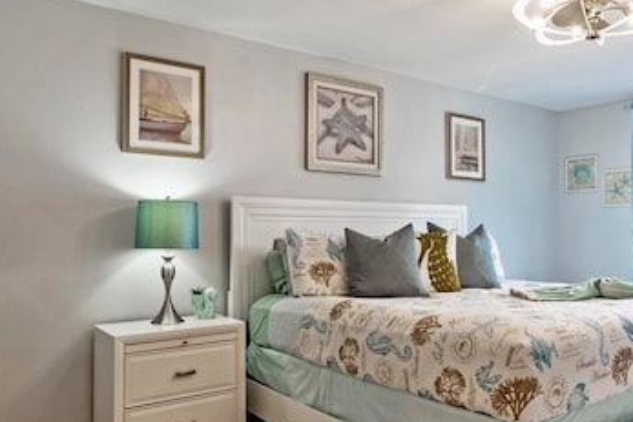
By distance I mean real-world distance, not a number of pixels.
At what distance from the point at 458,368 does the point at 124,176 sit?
2055mm

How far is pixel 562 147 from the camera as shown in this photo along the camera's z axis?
5.21 meters

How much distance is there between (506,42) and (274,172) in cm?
169

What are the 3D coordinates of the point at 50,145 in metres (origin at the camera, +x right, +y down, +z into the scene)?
(-1.30, -0.32, 2.87)

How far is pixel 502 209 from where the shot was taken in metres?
4.78

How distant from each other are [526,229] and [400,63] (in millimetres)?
2100

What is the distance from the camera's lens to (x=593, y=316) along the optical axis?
199 cm

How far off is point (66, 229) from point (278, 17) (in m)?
1.58

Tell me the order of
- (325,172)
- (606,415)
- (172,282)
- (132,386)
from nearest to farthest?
(606,415)
(132,386)
(172,282)
(325,172)

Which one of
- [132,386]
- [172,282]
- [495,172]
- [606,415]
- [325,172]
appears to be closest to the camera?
[606,415]

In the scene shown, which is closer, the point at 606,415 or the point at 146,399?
the point at 606,415

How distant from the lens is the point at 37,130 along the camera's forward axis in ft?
9.34

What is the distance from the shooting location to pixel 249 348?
323cm

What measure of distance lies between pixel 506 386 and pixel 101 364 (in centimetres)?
199

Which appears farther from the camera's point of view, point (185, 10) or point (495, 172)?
point (495, 172)

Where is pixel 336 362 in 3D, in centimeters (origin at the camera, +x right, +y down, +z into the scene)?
(10, 69, 250)

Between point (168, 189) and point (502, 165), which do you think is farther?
point (502, 165)

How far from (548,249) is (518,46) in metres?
2.36

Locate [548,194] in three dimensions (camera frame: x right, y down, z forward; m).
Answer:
(2.25, -0.16, 5.17)

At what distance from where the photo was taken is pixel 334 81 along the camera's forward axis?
12.5ft

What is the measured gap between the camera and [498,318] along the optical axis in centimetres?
193

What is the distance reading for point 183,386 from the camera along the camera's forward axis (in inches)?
109

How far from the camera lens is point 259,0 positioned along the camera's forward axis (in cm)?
291
